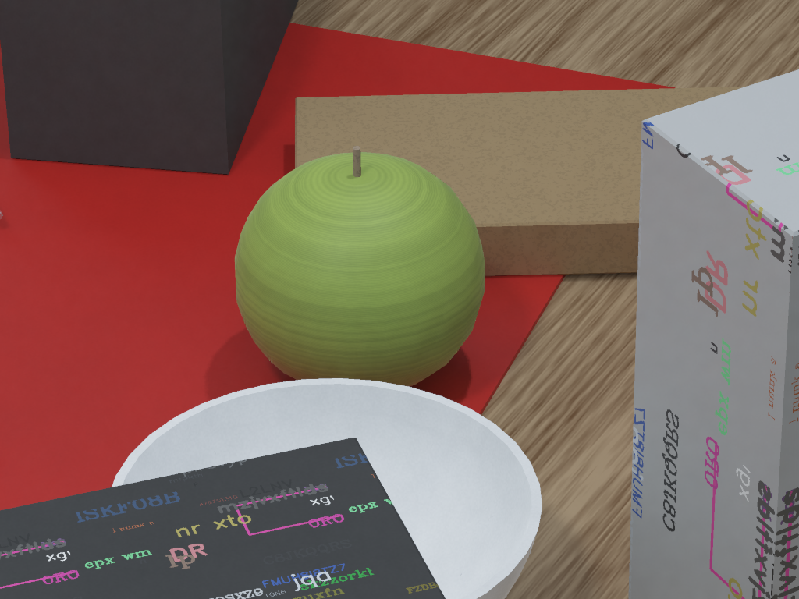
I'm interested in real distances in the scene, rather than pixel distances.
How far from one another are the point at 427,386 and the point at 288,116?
184 millimetres

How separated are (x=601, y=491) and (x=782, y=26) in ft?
1.025

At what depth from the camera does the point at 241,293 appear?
1110 millimetres

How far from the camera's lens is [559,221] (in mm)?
1178

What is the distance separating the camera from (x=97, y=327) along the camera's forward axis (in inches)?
45.91

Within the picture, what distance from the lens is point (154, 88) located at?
1.232m

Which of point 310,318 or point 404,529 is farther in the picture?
point 310,318

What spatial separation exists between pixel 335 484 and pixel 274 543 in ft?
0.081

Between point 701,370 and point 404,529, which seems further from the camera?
point 701,370

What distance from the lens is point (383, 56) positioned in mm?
1319

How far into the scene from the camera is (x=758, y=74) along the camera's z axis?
1.307 meters

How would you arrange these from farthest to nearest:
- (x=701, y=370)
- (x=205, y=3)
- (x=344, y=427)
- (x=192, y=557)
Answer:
(x=205, y=3)
(x=344, y=427)
(x=701, y=370)
(x=192, y=557)

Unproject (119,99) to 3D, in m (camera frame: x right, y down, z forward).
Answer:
(-0.101, -0.072, 1.237)

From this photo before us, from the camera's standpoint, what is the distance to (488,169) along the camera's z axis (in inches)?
47.51

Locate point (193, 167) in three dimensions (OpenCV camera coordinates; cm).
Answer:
(-7.5, -4.8, 124.8)

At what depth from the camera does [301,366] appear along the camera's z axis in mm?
1102

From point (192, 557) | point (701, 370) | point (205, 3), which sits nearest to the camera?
point (192, 557)

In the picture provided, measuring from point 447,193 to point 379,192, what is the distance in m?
0.027

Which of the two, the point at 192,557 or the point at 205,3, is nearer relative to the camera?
the point at 192,557

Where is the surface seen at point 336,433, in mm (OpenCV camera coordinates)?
(-19, 41, 1064)

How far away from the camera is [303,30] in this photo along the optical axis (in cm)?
133.7

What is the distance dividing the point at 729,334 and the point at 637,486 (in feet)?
0.280

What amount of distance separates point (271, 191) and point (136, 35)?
0.437ft
